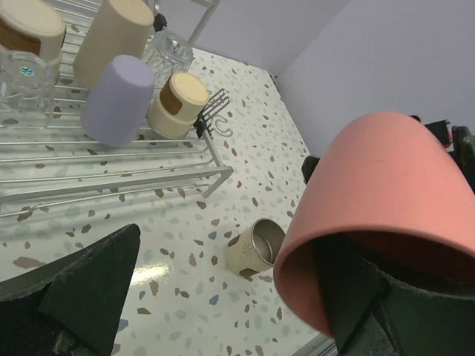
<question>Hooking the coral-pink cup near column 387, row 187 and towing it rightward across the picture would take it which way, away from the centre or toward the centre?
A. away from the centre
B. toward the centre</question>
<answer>A. away from the centre</answer>
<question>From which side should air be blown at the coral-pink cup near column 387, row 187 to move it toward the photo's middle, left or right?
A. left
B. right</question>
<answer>B. right</answer>
